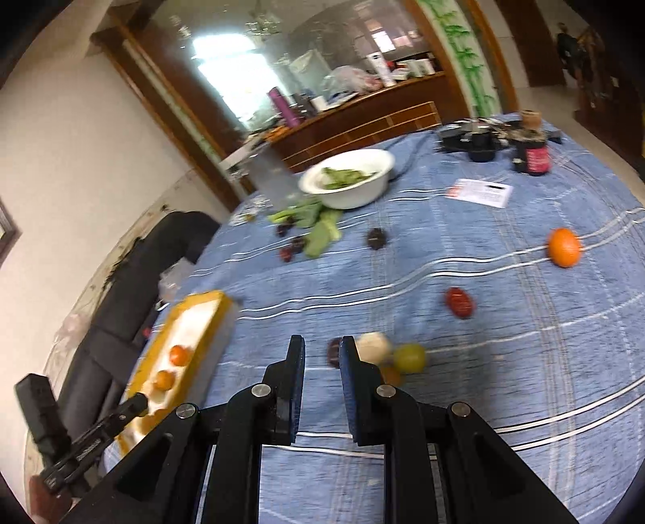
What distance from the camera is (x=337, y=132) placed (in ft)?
3.08

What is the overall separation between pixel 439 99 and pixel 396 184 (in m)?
0.75

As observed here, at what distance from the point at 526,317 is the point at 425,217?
0.18 meters

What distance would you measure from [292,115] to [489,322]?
3.766 ft

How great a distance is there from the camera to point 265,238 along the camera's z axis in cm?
48.0

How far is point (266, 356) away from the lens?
0.27 meters

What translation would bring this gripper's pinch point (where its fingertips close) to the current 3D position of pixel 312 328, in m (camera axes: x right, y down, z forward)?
(-0.008, 0.018, 0.131)

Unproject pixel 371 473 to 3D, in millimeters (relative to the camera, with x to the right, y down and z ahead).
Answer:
(38, 140, 133)

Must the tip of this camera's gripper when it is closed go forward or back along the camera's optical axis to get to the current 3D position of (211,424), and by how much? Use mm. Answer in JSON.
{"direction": "back", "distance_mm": 65}

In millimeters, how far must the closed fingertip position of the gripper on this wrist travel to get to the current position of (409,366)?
80

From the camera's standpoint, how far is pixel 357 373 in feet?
0.30

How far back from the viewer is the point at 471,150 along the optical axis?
0.962 ft

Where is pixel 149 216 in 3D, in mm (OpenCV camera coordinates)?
(-1073, -391, 1267)

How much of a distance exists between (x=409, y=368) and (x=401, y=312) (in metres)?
0.06

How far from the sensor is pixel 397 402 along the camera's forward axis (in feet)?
0.24

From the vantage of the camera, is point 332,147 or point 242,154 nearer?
point 332,147

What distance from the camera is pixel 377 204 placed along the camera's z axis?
35.4cm

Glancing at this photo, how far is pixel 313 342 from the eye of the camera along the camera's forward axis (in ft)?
0.81

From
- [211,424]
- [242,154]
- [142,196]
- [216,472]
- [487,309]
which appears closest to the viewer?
[216,472]

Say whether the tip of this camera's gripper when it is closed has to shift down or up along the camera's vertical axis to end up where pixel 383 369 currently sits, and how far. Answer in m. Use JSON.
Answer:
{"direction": "down", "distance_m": 0.034}

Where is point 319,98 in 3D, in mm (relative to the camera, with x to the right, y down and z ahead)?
(2, -834, 931)

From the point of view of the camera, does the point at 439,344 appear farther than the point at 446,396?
Yes

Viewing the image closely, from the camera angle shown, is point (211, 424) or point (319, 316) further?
point (319, 316)

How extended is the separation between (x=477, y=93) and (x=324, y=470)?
4.386 ft

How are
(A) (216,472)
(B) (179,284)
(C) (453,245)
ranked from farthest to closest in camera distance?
(B) (179,284)
(C) (453,245)
(A) (216,472)

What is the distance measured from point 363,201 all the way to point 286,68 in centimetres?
374.8

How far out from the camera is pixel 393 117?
0.82 metres
